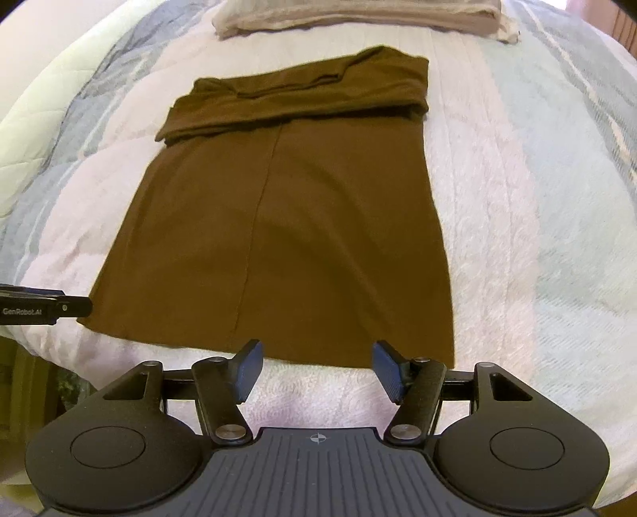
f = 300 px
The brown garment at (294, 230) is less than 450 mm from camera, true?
yes
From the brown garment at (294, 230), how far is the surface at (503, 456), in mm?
294 mm
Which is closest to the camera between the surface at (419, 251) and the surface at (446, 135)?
the surface at (419, 251)
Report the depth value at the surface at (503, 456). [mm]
44 mm
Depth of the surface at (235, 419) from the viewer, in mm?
62 mm
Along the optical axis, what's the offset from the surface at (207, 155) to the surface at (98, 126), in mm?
160 mm
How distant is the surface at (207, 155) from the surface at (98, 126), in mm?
509 mm
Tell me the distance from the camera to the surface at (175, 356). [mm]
282 mm
